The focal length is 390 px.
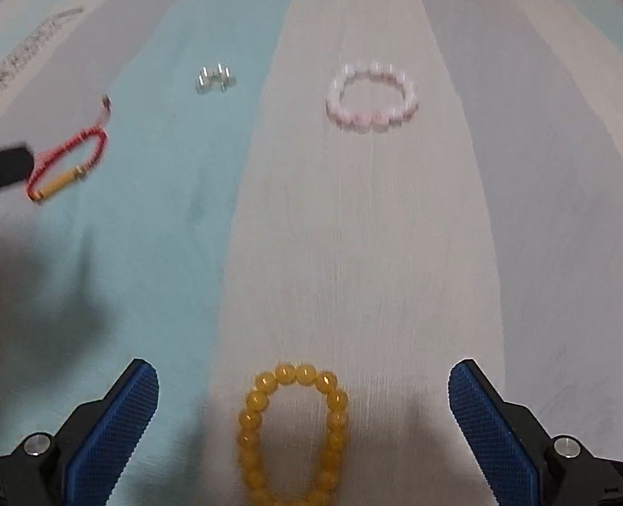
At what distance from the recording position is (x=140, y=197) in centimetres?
22.8

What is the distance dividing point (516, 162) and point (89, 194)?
29.4cm

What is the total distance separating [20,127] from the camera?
27.7 cm

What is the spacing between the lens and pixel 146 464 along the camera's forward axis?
0.513ft

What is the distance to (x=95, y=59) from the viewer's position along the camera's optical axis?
325 mm

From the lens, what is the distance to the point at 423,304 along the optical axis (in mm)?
191

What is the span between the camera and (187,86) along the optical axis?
0.28 meters

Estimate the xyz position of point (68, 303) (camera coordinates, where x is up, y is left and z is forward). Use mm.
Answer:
(-30, 145, 196)

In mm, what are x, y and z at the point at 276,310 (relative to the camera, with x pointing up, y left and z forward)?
(-29, 18, 192)

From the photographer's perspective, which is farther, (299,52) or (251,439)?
(299,52)

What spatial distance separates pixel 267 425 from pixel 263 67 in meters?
0.26

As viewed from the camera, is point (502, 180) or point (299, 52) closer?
point (502, 180)

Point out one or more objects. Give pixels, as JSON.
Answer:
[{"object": "yellow bead bracelet", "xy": [294, 442]}, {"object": "pink bead bracelet", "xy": [371, 104]}]

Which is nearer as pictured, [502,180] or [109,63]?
[502,180]

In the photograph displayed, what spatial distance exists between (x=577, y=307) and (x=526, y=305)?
0.123ft

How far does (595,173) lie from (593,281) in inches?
3.79

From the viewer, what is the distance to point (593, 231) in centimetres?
20.8

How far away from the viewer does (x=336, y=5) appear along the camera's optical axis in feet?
1.16
